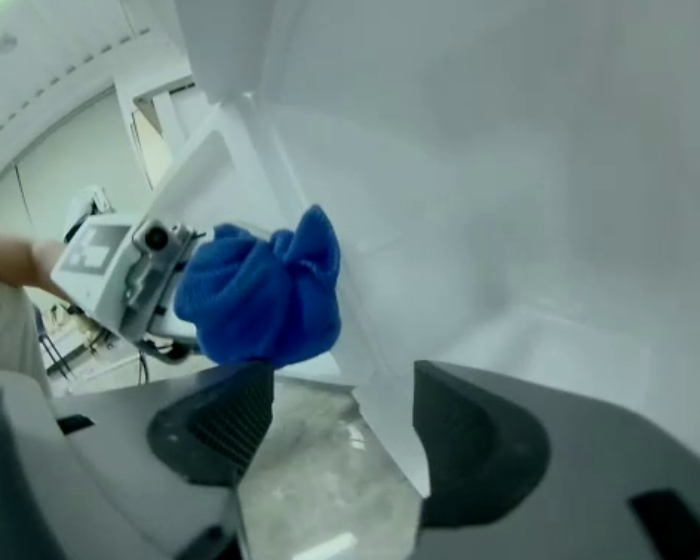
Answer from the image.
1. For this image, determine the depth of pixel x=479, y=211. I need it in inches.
~8.2 inches
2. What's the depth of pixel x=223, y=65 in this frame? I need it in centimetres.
~9.7 centimetres
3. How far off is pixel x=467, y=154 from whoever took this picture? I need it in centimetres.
~18.4 centimetres
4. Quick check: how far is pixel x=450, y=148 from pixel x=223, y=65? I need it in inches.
~8.0 inches
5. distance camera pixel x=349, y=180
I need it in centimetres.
~18.4 centimetres
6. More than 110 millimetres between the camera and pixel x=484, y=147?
yes
